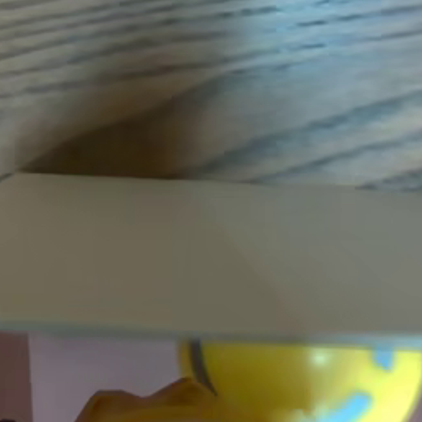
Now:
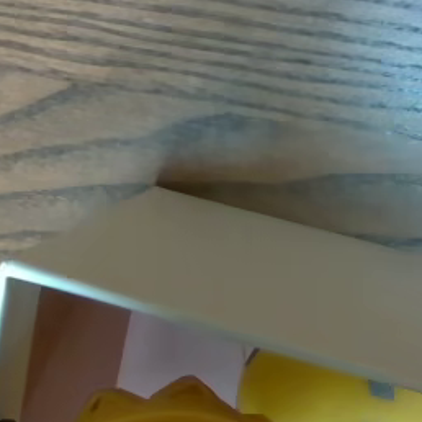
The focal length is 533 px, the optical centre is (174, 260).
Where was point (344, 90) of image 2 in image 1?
[37, 58]
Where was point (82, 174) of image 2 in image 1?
out of view
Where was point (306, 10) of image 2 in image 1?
out of view
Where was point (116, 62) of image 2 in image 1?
out of view
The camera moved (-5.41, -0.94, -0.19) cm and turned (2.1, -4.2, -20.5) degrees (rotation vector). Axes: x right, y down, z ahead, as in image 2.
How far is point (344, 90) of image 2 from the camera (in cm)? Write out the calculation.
In image 1: (37, 58)
Lens distortion: small
With the camera's turn undone = (37, 58) rotated by (-2.1, 4.2, 20.5) degrees = (152, 54)
Shift in x = 152 - 344 = -192 px
Pixels from centre = 152 - 174 = -22 px
Depth = (focal length × move right - pixels from centre × move ahead) / shift = (533 × (-5.41) - (-22) × (-0.19)) / (-192) = (-2883.53 - 4.18) / (-192) = -2887.71 / (-192) = 15.0 cm
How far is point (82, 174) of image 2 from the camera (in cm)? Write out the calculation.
In image 1: out of view, so can't triangulate
Depth ≈ 17.3 cm
